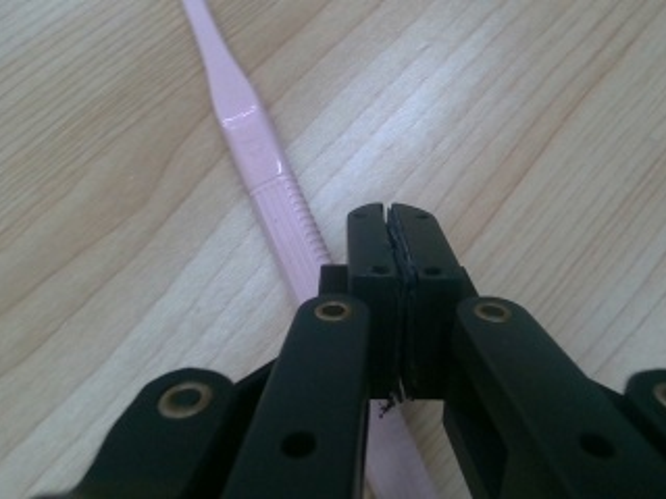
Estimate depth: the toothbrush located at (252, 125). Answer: 12.3 centimeters
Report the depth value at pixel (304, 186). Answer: 12.0 centimeters
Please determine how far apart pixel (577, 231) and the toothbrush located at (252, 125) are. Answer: 9.1 centimeters
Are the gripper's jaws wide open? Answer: No, the jaws are closed together.
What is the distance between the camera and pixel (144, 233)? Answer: 11.8 centimeters
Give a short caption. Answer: Black gripper over a pale pink handle on wood
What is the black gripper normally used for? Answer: Grasping and holding objects
